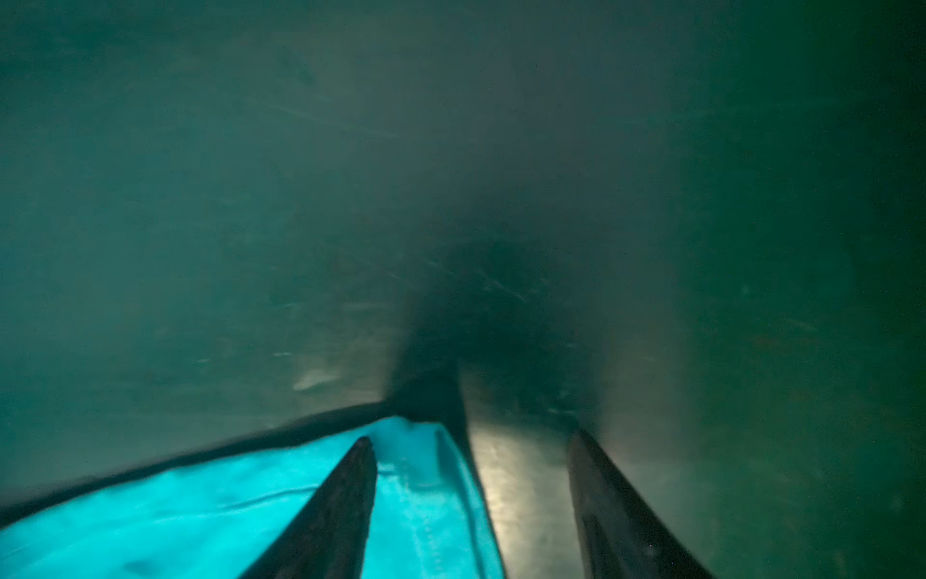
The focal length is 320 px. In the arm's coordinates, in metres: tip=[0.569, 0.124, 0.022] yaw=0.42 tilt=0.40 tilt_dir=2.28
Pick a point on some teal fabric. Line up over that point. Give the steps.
Teal fabric: pixel (191, 521)
Spot straight below the gripper: (459, 461)
Error right in the image ≈ -0.089 m
Error up in the image ≈ -0.026 m
Image right, in the arm's axes = (cos(yaw), sin(yaw)) = (cos(0.42), sin(0.42)) = (0.913, 0.408)
Image up, in the arm's axes = (-sin(yaw), cos(yaw)) = (-0.408, 0.913)
Move = error right × image right + error up × image up = -0.089 × (0.913, 0.408) + (-0.026) × (-0.408, 0.913) = (-0.071, -0.060) m
New position = tip + move = (0.569, 0.124) + (-0.071, -0.060) = (0.498, 0.064) m
Distance to move = √((-0.071)² + (-0.060)²) = 0.093 m
Already lined up (within 0.02 m)? 0.093 ≥ 0.02, so no
